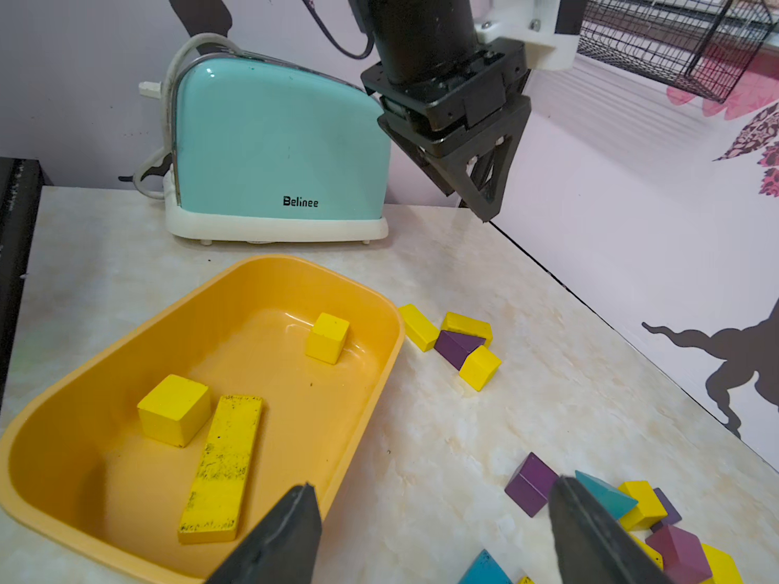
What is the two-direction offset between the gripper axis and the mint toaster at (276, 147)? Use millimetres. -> Shift 181 mm to the left and 56 mm up.
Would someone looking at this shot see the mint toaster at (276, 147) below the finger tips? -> No.
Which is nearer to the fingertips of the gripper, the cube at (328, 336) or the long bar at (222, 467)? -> The long bar is the nearer one.
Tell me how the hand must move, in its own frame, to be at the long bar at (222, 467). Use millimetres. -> The hand-frame displacement from the fingertips to the long bar at (222, 467) is 140 mm to the left, 106 mm down and 98 mm forward.
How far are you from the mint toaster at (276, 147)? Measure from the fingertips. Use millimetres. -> 411 mm away.
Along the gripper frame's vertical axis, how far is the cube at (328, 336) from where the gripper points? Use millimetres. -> The gripper's vertical error to the cube at (328, 336), expressed in its own frame, is 86 mm down.
